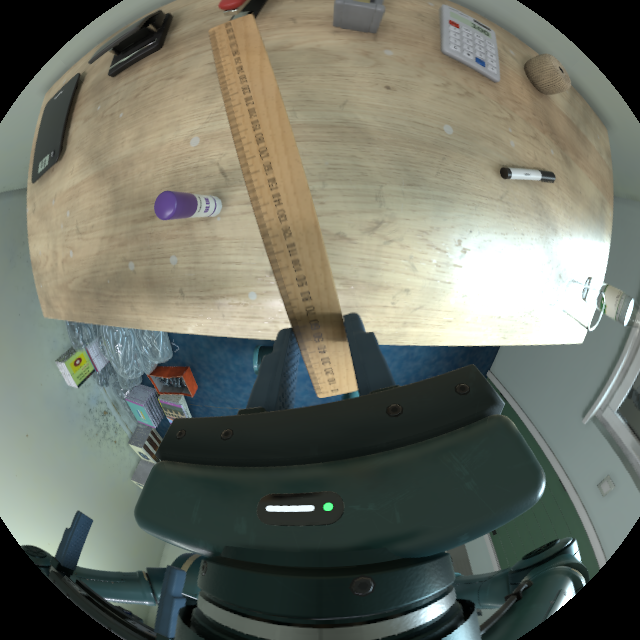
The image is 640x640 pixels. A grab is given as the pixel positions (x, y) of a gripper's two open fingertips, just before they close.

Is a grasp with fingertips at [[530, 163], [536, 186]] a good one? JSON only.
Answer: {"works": true}

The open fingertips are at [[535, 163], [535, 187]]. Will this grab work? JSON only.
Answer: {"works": true}

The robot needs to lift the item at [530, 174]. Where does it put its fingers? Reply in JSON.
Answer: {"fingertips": [[525, 162], [530, 187]]}

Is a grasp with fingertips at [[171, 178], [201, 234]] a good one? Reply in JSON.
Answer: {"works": true}

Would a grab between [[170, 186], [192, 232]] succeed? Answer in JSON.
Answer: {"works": true}

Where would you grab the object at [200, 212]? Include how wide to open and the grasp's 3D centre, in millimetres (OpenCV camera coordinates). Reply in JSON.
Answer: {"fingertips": [[182, 230], [187, 180]], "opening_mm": 46, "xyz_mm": [-123, -103, 161]}

